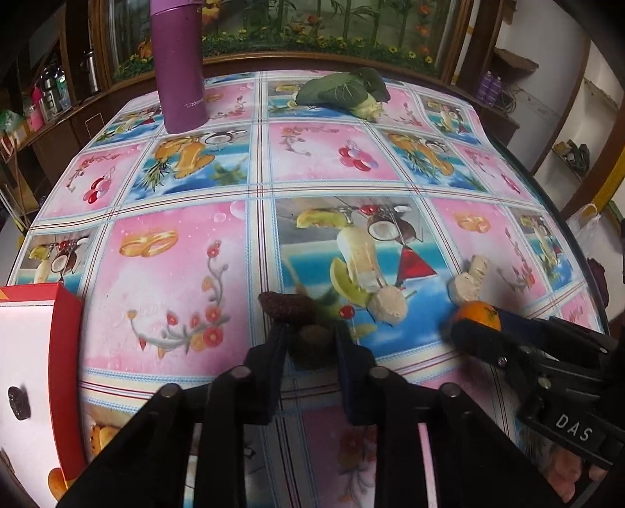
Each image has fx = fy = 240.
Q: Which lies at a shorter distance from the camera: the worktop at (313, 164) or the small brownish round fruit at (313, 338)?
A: The small brownish round fruit.
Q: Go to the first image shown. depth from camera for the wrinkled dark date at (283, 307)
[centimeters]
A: 12.7 cm.
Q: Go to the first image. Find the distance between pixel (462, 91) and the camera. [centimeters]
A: 92.2 cm.
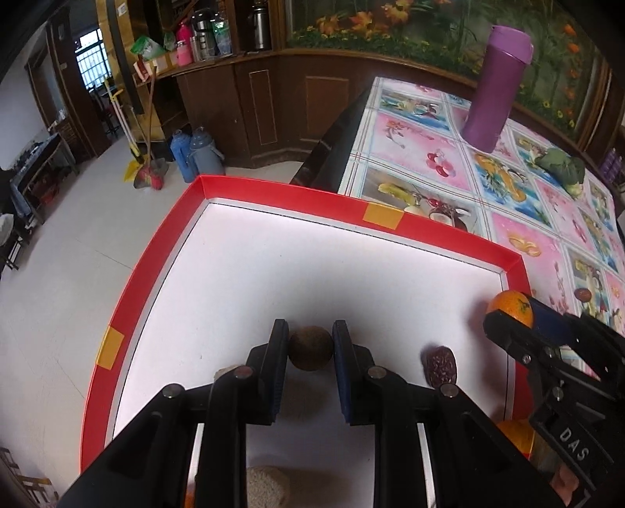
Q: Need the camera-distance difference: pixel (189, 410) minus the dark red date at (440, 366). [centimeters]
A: -4.5 cm.
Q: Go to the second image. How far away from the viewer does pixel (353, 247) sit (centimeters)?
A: 15.9 cm.
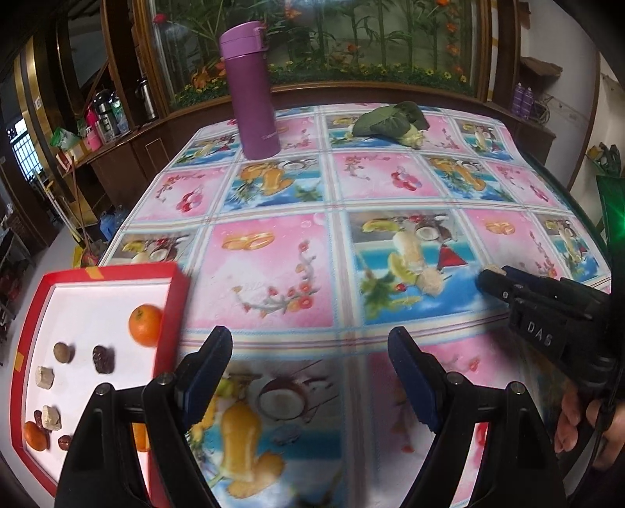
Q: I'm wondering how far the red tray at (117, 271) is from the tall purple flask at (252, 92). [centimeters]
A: 28.4 cm.
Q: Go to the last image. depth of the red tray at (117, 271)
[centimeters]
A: 18.3 cm.
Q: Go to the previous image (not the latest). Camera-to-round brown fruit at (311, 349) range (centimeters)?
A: 10.9 cm.
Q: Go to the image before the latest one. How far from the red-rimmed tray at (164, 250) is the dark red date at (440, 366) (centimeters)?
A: 17.9 cm.
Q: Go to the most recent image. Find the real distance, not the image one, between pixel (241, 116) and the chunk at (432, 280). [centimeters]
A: 32.9 cm.
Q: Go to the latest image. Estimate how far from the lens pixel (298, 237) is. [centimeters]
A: 22.9 cm.
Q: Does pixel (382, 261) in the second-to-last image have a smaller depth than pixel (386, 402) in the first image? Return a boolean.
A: False
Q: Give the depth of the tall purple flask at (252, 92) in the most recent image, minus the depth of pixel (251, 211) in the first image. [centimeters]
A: 9.6 cm.
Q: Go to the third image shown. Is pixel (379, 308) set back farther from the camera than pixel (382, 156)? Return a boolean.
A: False
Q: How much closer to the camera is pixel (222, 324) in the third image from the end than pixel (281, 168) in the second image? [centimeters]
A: 129.2 cm.
